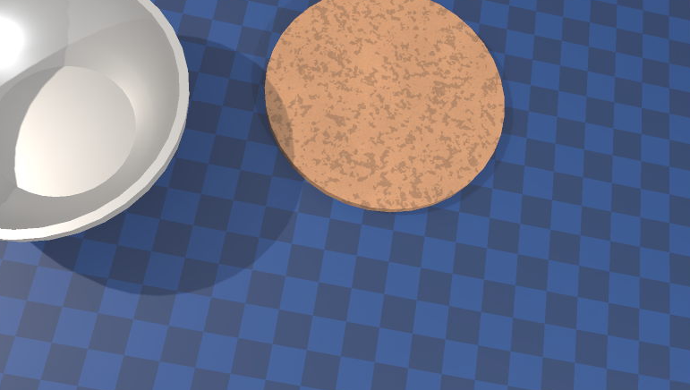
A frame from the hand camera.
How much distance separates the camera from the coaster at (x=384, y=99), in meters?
About 0.244 meters

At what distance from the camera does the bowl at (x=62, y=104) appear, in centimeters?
About 22.7 centimeters

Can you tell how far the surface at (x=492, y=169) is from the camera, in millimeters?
About 245 millimeters

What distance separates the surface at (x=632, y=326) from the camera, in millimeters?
About 233 millimeters

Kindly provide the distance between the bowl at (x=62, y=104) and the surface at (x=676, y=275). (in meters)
About 0.240 meters

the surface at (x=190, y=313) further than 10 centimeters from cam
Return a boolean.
True

